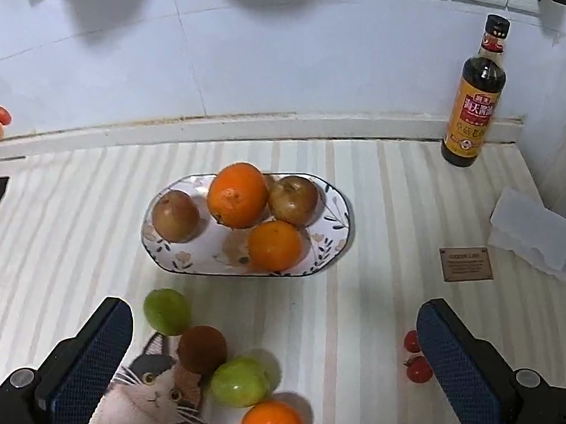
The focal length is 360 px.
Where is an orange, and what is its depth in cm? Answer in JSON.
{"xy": [238, 191], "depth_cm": 43.7}
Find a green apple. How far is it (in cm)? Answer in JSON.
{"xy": [241, 381], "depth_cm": 32.8}
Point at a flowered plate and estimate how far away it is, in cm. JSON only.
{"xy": [218, 250], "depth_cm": 46.6}
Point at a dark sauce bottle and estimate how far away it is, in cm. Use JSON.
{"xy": [481, 83], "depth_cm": 40.2}
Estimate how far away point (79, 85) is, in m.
0.521
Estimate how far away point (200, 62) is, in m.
0.489
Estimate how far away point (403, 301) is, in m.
0.407
